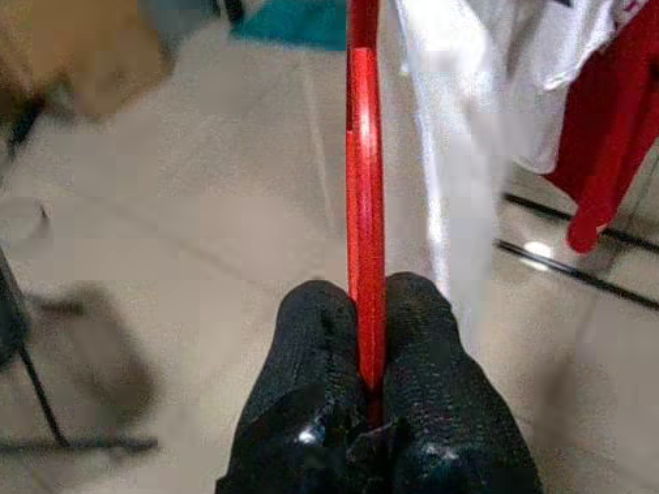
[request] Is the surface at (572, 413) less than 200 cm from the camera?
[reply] Yes
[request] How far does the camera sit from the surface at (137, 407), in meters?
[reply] 1.00 m
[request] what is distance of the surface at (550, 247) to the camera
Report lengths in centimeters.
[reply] 108 cm
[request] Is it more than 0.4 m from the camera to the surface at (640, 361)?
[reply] Yes
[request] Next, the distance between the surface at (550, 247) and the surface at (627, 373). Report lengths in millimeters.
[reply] 291 mm
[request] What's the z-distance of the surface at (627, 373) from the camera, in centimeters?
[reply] 89 cm
